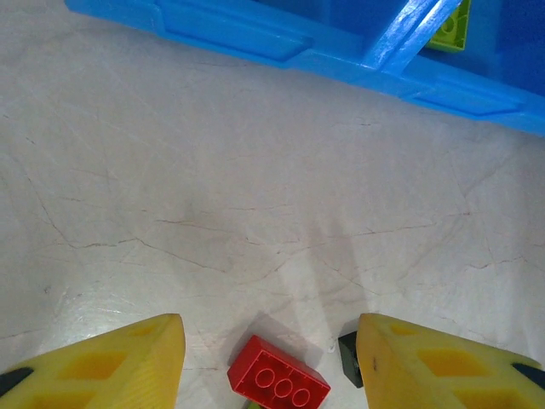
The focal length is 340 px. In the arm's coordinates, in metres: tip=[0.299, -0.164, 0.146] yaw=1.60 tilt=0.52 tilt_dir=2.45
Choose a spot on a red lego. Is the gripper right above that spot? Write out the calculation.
Red lego: at (264, 374)
Where the gripper would land: (198, 248)
Offset right in the picture: about 0.037 m
Offset up in the picture: about -0.082 m
Picture right, in the arm's axes = (cos(yaw), sin(yaw)) = (cos(1.60), sin(1.60)) = (-0.029, 1.000)
Picture up, in the arm's axes = (-sin(yaw), cos(yaw)) = (-1.000, -0.029)
Move = offset right * picture right + offset up * picture up = 0.037 * (-0.029, 1.000) + (-0.082) * (-1.000, -0.029) = (0.081, 0.039) m
Target = tip + move = (0.299, -0.164) + (0.081, 0.039) = (0.380, -0.125) m
Length of the move = sqrt(0.081^2 + 0.039^2) = 0.090 m
Lined up (within 0.02 m)? 0.090 >= 0.02, so no
